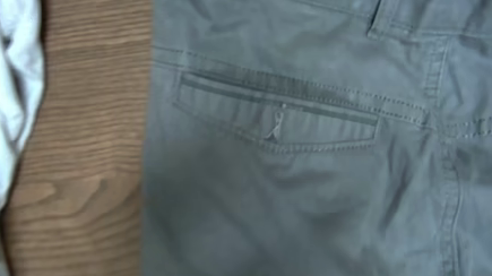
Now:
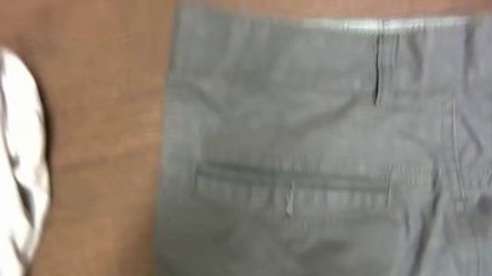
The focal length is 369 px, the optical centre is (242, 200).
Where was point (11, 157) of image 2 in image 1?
[3, 37]
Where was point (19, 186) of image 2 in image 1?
[12, 68]
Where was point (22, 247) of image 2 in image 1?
[13, 134]
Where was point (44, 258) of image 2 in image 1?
[36, 148]
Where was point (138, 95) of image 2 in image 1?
out of view
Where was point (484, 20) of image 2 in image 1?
out of view
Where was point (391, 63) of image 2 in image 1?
out of view
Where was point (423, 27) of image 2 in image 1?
out of view
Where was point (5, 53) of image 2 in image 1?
out of view
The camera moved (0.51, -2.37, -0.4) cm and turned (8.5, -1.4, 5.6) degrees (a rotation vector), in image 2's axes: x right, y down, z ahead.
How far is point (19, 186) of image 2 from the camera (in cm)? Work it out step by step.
In image 1: (12, 68)
Lens distortion: small
With the camera's turn undone = (12, 68) rotated by (-8.5, 1.4, -5.6) degrees = (24, 150)
Disparity in y = 150 - 186 = -36 px
Pixels from centre = 150 - 200 = -50 px
Depth = (focal length * move down - pixels from centre * move ahead) / disparity = (369 * (-2.37) - (-50) * (-0.4)) / (-36) = (-874.53 - 20) / (-36) = -894.53 / (-36) = 24.8 cm
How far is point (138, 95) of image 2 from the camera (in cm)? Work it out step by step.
In image 1: out of view, so can't triangulate
Estimated depth ≈ 26.5 cm
